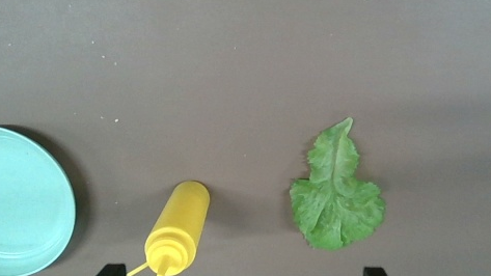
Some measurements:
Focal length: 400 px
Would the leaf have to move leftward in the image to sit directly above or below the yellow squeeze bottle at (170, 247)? Yes
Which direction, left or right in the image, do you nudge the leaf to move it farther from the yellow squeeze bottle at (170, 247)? Right
